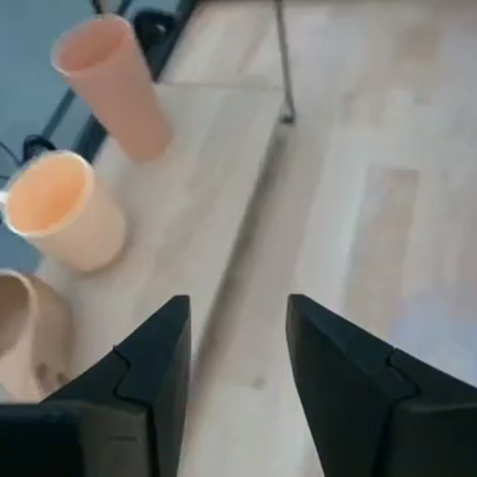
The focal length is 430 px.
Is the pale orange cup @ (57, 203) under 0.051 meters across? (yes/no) No
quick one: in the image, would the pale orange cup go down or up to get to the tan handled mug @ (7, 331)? Down
